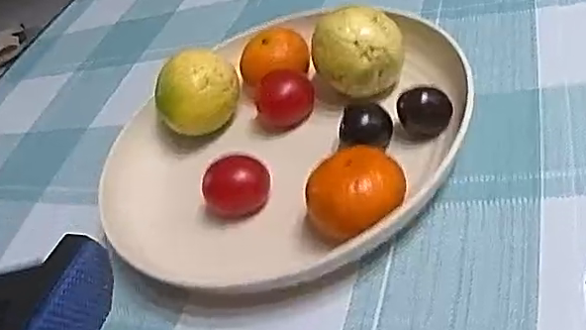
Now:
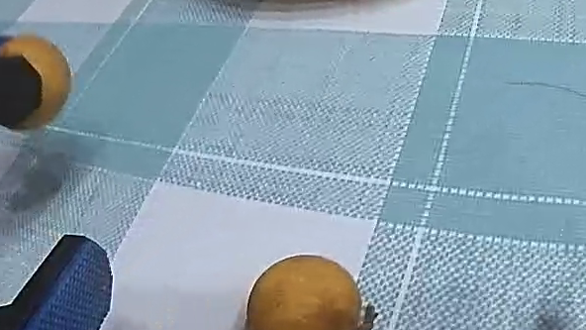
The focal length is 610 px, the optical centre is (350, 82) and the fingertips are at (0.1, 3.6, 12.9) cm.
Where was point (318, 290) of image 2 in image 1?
out of view
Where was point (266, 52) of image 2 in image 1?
out of view
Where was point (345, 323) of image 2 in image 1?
out of view
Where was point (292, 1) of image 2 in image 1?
[211, 306]
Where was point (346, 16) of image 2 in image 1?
[260, 321]
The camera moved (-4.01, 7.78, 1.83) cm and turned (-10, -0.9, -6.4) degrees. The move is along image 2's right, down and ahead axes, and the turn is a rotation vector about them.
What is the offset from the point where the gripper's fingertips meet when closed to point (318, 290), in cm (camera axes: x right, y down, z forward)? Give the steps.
In image 1: out of view, so can't triangulate
Depth ≈ 12.7 cm
Right of the camera ≈ -0.7 cm
Down from the camera ≈ 4.5 cm
Offset = (right, down, depth) − fingertips = (-0.7, 4.5, 12.7) − (0.1, 3.6, 12.9) = (-0.8, 0.9, -0.2) cm
If I closed now, would that point be between the fingertips? yes
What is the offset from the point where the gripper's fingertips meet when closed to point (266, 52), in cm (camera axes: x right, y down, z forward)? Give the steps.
In image 1: out of view, so can't triangulate
Depth ≈ 22.5 cm
Right of the camera = (x − centre x) × depth ÷ focal length = (266 − 350) × 22.5 ÷ 610 = -3.1 cm
Down from the camera = (y − centre y) × depth ÷ focal length = (52 − 82) × 22.5 ÷ 610 = -1.1 cm
Offset = (right, down, depth) − fingertips = (-3.1, -1.1, 22.5) − (0.1, 3.6, 12.9) = (-3.2, -4.7, 9.6) cm
If I closed now, would that point be between the fingertips? no
